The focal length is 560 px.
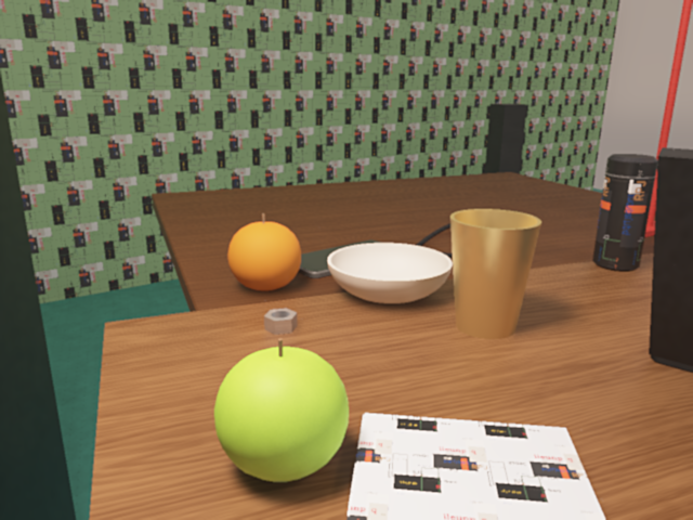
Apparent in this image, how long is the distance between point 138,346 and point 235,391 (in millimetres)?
212

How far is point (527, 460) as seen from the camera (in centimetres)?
30.8

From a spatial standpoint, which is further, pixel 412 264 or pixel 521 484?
pixel 412 264

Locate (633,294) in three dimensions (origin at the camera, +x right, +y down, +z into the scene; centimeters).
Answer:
(30.6, 3.6, 59.5)

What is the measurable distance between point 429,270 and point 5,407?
0.586 meters

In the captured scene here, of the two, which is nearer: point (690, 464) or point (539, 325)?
point (690, 464)

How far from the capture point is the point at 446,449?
0.317m

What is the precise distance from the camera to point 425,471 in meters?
0.298

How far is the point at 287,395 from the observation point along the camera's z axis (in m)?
0.283

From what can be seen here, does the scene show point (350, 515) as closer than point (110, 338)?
Yes

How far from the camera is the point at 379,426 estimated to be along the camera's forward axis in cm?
33.8

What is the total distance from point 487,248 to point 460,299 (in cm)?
5.8

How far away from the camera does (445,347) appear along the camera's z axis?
1.545 ft

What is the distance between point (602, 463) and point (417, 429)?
109 mm

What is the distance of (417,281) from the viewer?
52.3 cm

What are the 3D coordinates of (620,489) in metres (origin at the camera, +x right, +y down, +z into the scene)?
(0.151, 0.126, 0.307)

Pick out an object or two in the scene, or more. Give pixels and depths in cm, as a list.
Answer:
- cup (491,269): 46.0 cm
- nut (280,321): 48.8 cm
- can (624,211): 64.2 cm
- bowl (389,268): 63.2 cm

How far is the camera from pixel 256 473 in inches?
11.46
